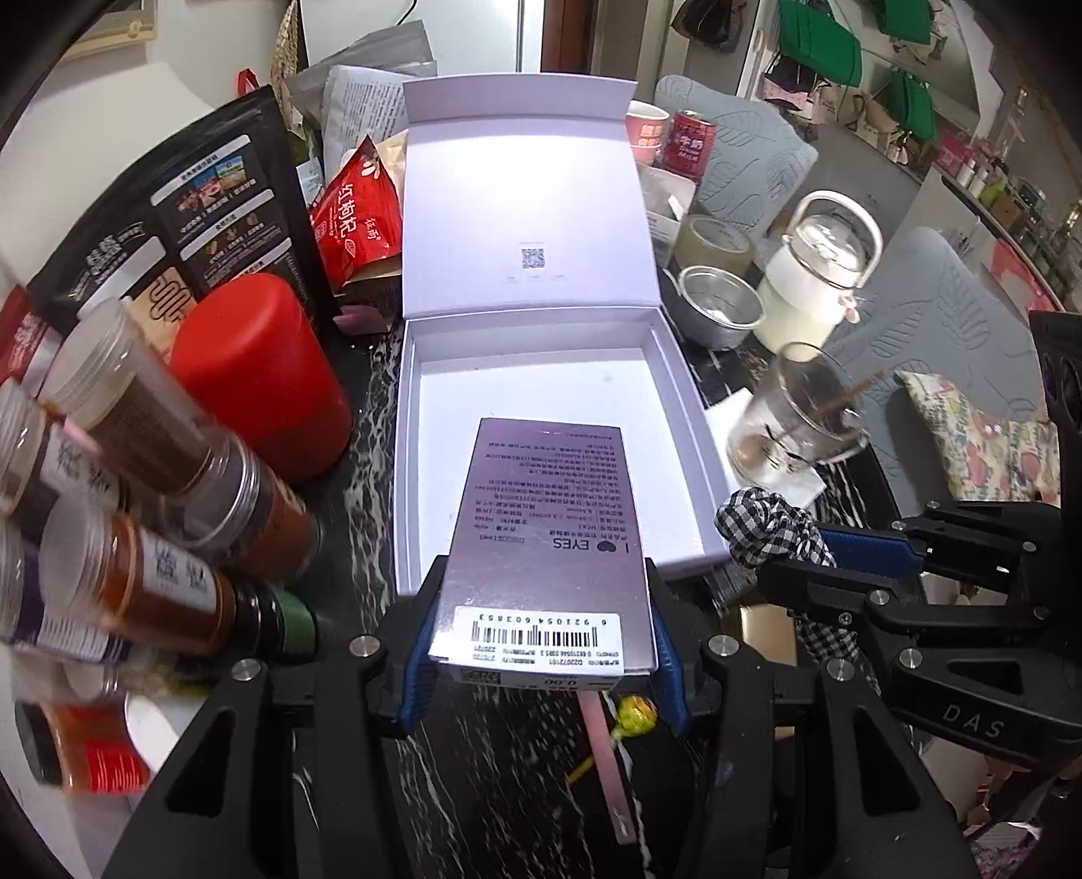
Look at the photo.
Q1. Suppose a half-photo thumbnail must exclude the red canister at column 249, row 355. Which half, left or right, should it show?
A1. Right.

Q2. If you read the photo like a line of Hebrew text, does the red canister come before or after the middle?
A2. After.

